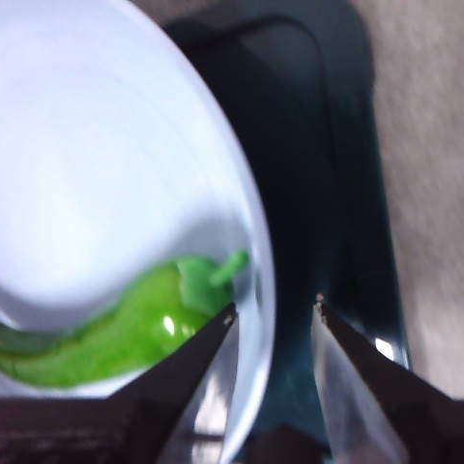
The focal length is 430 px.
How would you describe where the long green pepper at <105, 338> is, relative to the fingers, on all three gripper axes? 5.5 cm to the left, then 1.2 cm down, then 0.5 cm forward.
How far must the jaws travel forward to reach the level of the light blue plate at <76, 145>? 5.4 cm.
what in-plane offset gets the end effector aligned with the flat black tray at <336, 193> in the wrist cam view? 1.9 cm to the right, then 3.5 cm up.
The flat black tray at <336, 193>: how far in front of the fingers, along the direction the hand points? 1.4 cm.
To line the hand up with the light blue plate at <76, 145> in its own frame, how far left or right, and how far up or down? 7.6 cm to the left, then 4.2 cm up.
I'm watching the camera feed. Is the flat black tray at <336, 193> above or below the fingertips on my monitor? Above.
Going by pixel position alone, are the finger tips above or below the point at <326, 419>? Above.
